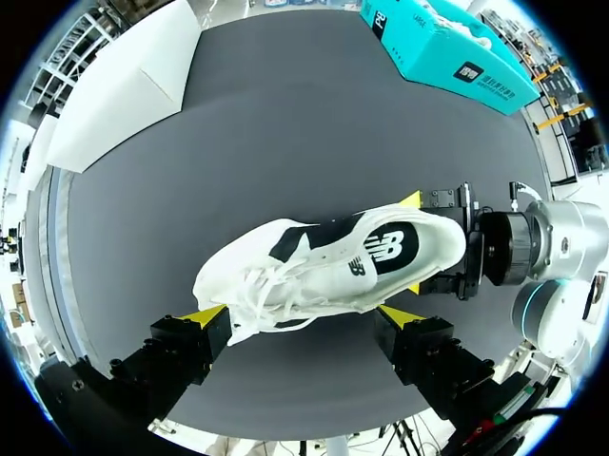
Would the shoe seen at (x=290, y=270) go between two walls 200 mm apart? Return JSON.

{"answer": true}

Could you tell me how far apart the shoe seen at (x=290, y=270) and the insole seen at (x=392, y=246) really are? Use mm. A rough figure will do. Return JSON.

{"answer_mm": 118}

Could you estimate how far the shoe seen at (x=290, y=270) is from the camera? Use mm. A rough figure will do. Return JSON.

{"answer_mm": 176}

